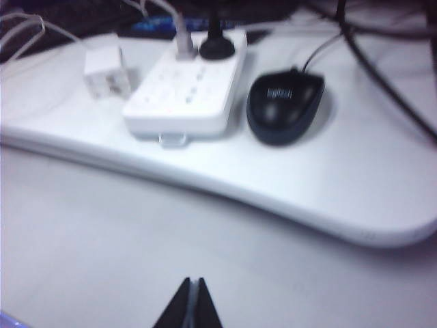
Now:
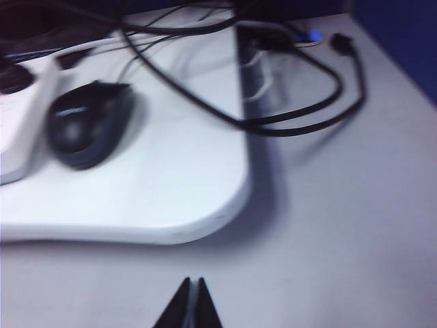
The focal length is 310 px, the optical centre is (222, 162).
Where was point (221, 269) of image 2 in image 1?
[384, 281]
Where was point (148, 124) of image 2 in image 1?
[335, 118]
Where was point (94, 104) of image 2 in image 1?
[298, 89]
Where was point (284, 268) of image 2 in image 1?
out of view
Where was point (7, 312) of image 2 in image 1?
[182, 246]
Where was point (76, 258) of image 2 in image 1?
[241, 220]
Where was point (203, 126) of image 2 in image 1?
[397, 135]
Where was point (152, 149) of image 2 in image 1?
[341, 145]
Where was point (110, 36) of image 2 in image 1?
[290, 19]
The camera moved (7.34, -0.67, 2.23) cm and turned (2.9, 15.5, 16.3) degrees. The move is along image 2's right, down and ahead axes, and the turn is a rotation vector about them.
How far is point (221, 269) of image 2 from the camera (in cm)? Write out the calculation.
In image 1: (384, 281)
Lens distortion: small
With the camera's turn undone = (384, 281) rotated by (-2.9, -15.5, -16.3) degrees = (317, 251)
Parallax in x = 317 - 221 = 96 px
Pixels from centre = 317 - 222 = 95 px
Depth = (focal length * move right - pixels from centre * move ahead) / parallax = (310 * 7.34 - 95 * 2.23) / 96 = (2275.4 - 211.85) / 96 = 2063.55 / 96 = 21.5 cm
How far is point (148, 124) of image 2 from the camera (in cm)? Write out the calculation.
In image 1: (335, 118)
Lens distortion: small
With the camera's turn undone = (335, 118) rotated by (-2.9, -15.5, -16.3) degrees = (234, 119)
Parallax in x = 234 - 148 = 86 px
Pixels from centre = 234 - 222 = 12 px
Depth = (focal length * move right - pixels from centre * move ahead) / parallax = (310 * 7.34 - 12 * 2.23) / 86 = (2275.4 - 26.76) / 86 = 2248.64 / 86 = 26.1 cm
